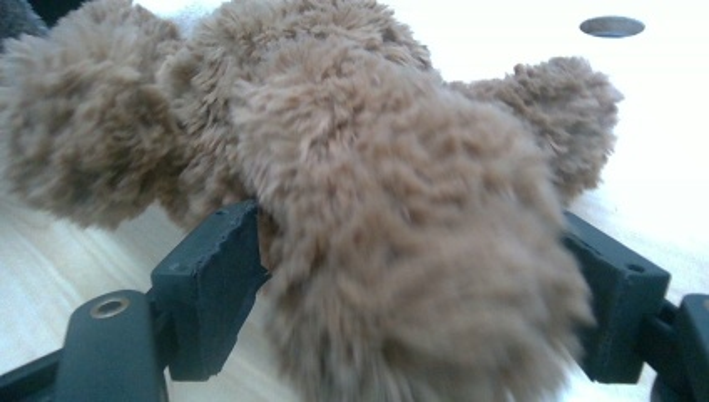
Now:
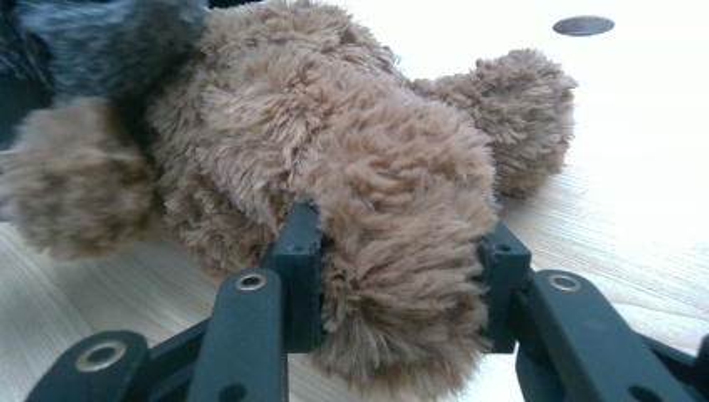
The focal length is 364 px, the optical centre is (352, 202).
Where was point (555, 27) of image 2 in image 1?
[582, 27]
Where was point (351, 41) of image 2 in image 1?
[392, 39]
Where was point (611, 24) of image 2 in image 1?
[640, 26]
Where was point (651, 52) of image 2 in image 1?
[684, 60]
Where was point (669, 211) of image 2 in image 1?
[708, 234]
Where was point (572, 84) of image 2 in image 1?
[619, 97]
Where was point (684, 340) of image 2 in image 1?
out of view
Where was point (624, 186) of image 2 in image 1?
[659, 204]
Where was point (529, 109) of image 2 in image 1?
[573, 122]
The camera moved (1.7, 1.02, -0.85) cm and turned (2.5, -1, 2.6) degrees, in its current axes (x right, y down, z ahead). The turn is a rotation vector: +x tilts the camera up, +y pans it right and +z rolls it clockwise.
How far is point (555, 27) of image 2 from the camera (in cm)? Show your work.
Match in image 1: (582, 27)
Lens distortion: small
Without the rotation = (582, 27) rotated by (-2.5, 1, -2.6) degrees = (578, 34)
Disparity in x = 578 − 555 = 23 px
Pixels from centre = 578 − 352 = 226 px
Depth = (focal length × move right − pixels from centre × move ahead) / disparity = (364 × 1.7 − 226 × (-0.85)) / 23 = (618.8 − (-192.1)) / 23 = 810.9 / 23 = 35.3 cm
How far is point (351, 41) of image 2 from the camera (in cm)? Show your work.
Match in image 1: (392, 39)
Lens distortion: small
Without the rotation = (392, 39) rotated by (-2.5, 1, -2.6) degrees = (391, 56)
Disparity in x = 391 − 351 = 40 px
Pixels from centre = 391 − 352 = 39 px
Depth = (focal length × move right − pixels from centre × move ahead) / disparity = (364 × 1.7 − 39 × (-0.85)) / 40 = (618.8 − (-33.15)) / 40 = 651.95 / 40 = 16.3 cm
